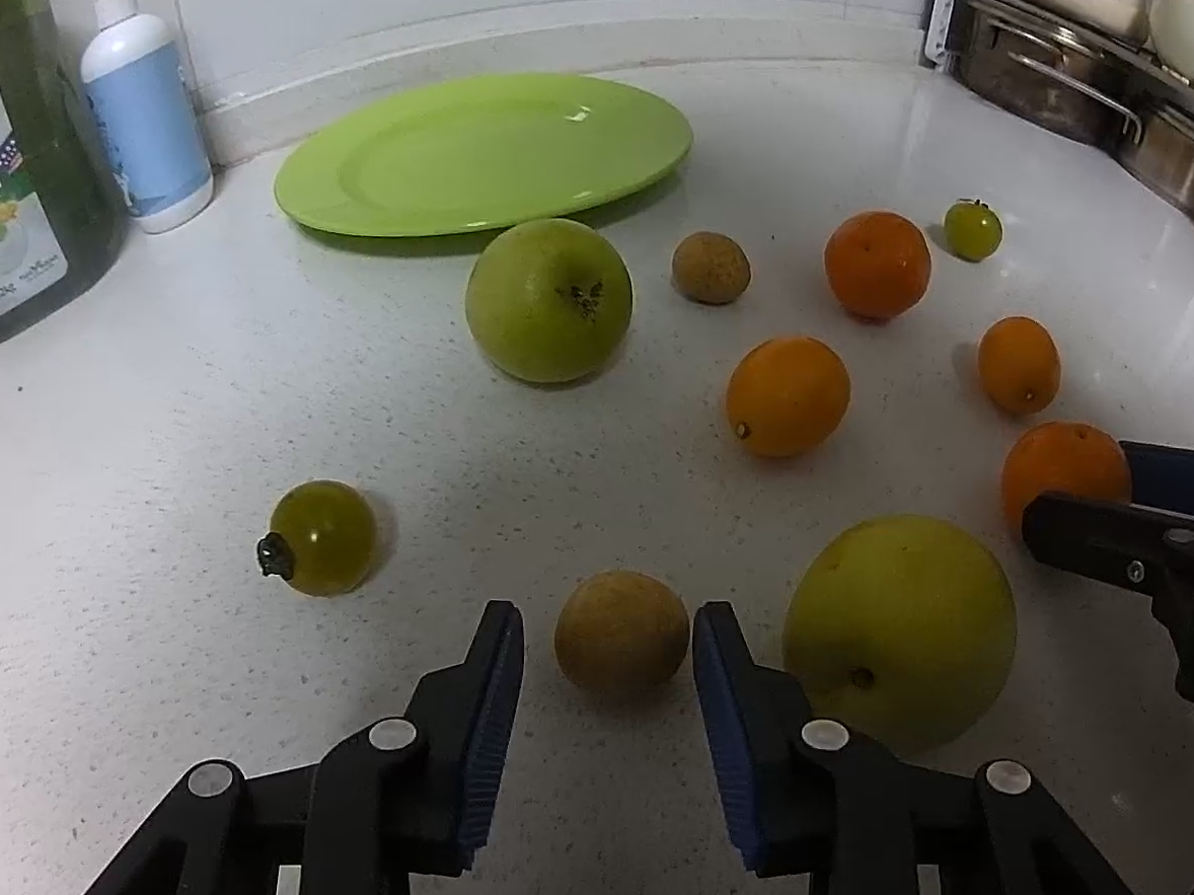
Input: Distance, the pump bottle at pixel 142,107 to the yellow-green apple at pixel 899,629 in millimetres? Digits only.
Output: 399
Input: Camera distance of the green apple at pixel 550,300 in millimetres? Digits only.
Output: 165
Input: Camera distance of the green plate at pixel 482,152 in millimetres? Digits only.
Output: 308
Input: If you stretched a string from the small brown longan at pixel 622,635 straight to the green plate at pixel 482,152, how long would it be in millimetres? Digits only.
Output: 287
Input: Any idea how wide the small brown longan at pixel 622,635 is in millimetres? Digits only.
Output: 27
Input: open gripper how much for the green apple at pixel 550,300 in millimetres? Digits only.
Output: 49
